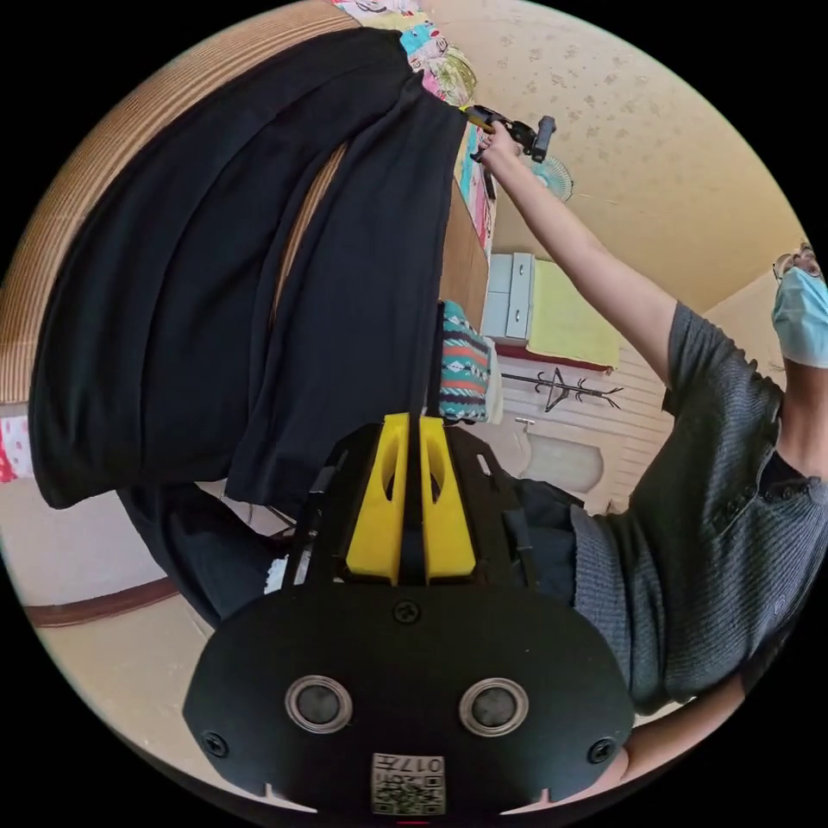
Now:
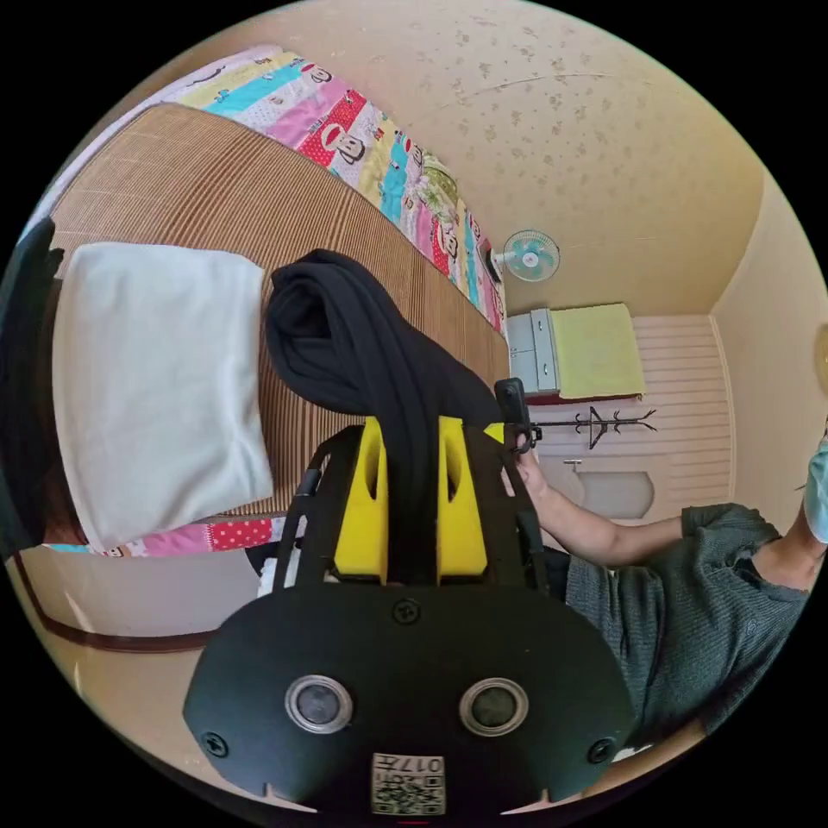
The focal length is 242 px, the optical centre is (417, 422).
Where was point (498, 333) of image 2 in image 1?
[482, 248]
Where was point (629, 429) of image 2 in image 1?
[590, 401]
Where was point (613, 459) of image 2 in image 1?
[568, 427]
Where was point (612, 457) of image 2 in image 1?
[567, 425]
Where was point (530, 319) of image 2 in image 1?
[511, 261]
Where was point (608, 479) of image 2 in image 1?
[558, 446]
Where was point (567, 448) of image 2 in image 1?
[522, 406]
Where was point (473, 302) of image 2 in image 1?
[464, 196]
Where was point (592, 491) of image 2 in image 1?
[539, 455]
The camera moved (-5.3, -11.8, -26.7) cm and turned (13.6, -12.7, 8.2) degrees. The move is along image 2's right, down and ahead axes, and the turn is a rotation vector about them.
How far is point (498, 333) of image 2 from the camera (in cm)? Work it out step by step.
Same point in image 1: (482, 248)
Lens distortion: too large to triangulate
Depth ≈ 130.7 cm
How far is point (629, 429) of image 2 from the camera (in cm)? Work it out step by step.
Same point in image 1: (590, 401)
Lens distortion: too large to triangulate
Depth ≈ 191.9 cm
